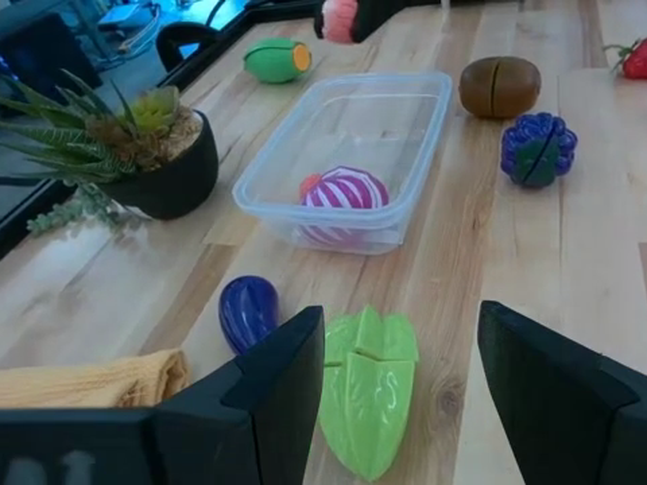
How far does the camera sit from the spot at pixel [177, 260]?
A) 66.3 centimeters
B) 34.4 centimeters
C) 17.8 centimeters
B)

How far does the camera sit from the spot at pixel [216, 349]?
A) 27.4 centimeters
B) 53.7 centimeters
A)

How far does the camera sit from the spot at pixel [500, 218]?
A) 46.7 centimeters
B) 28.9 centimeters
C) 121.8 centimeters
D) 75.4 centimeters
B)

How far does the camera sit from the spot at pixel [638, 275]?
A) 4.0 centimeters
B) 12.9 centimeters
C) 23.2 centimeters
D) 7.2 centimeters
C)

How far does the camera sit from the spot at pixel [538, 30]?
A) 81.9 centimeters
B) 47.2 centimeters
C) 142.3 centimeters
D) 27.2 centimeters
B)

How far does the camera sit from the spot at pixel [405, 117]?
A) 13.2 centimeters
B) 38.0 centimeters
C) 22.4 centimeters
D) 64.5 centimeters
B)

